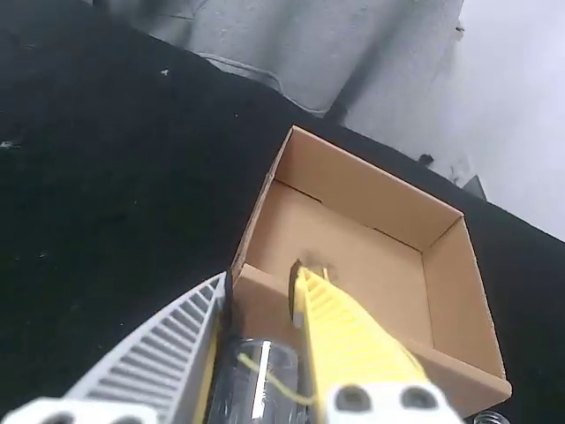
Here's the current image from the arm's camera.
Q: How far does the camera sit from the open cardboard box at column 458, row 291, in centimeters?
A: 27.2 centimeters
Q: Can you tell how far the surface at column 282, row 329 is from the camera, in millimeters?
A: 197 millimeters
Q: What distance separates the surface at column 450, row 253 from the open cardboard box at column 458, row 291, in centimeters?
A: 3.8 centimeters
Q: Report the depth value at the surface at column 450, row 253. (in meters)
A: 0.302 meters
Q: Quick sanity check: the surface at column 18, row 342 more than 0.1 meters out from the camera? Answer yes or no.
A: yes
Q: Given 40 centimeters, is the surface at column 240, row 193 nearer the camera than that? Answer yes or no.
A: yes
